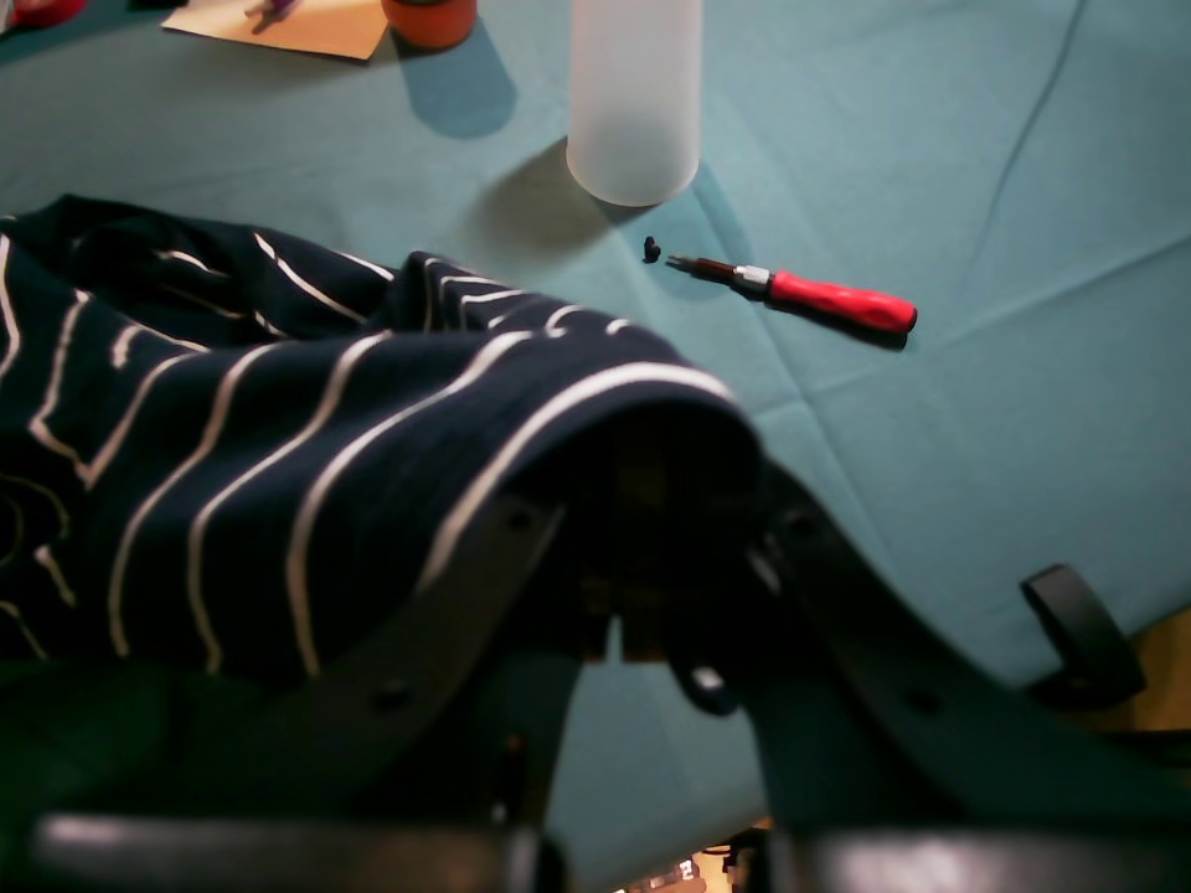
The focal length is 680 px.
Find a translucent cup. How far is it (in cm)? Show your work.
Location: (633, 98)
Endpoints: (569, 102), (700, 104)
Size in pixels = √((700 - 569)² + (104 - 102)²) = 131 px
Physical size ≈ 7.4 cm
Depth = focal length × physical size / size in pixels = 680 × 7.4 / 131 = 38.4 cm
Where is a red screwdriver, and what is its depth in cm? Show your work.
Location: (833, 299)
Endpoints: (668, 259), (914, 320)
Size in pixels = √((914 - 668)² + (320 - 259)²) = 253 px
Physical size ≈ 14.3 cm
Depth = focal length × physical size / size in pixels = 680 × 14.3 / 253 = 38.4 cm
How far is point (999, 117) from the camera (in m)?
0.460
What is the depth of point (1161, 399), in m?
0.382
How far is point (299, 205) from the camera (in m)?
0.396
